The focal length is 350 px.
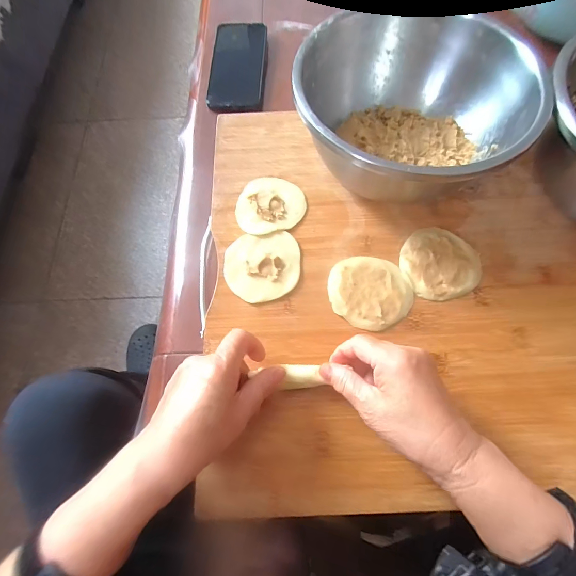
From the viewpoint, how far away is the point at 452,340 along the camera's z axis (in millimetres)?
330

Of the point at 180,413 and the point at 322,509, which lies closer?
the point at 180,413

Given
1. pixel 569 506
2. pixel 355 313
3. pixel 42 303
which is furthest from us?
pixel 42 303

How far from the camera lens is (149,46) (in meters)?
1.21

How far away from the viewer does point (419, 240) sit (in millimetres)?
367

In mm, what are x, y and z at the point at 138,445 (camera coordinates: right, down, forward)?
(-105, 111, 243)

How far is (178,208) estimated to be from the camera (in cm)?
42.8

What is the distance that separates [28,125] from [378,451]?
124.3 cm

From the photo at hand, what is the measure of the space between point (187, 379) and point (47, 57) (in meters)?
1.34

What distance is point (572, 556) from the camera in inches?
7.82

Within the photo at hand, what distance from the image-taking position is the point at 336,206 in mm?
389

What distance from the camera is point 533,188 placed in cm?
39.0

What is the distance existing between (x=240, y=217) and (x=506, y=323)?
0.29 metres

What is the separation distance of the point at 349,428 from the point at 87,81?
132.6 cm

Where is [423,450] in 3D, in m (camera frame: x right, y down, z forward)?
(0.090, 0.108, 0.230)

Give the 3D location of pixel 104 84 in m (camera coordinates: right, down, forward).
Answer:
(-0.596, -0.660, 1.123)

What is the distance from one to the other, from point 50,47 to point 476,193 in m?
1.37

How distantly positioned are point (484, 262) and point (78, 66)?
1363mm

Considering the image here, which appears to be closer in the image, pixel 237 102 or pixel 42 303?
pixel 237 102

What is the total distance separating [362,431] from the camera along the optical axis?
0.30m

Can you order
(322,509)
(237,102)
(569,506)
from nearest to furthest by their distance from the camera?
(569,506) → (322,509) → (237,102)

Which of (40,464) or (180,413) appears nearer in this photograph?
(180,413)

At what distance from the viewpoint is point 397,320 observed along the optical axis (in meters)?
0.34
